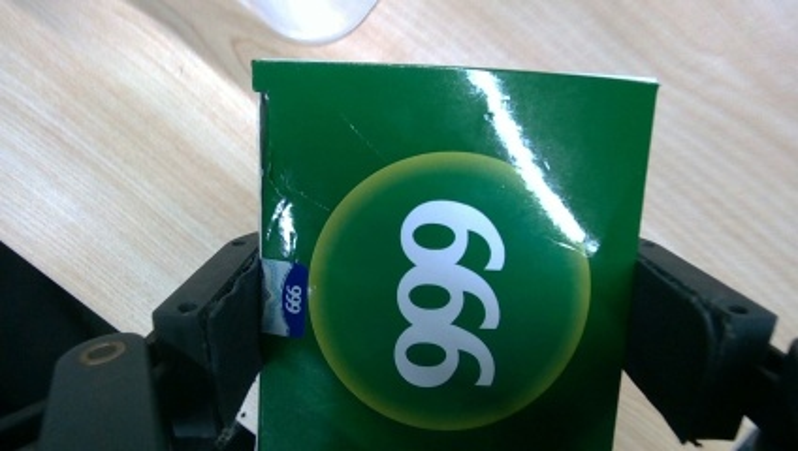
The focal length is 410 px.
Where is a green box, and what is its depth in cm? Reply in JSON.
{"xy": [452, 183], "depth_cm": 7.6}
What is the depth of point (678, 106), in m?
0.182
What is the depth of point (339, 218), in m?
0.078
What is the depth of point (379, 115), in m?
0.075
